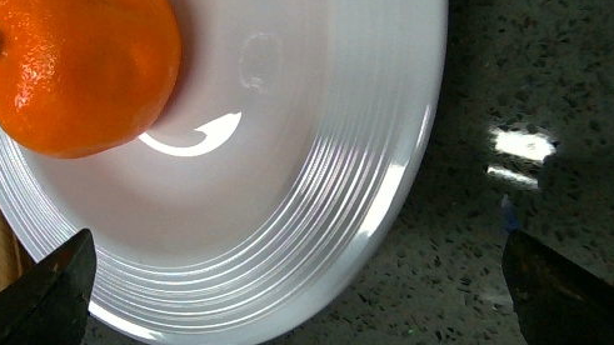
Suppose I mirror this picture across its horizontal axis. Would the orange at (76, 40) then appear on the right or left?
Left
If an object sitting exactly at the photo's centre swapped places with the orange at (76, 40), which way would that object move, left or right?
Left
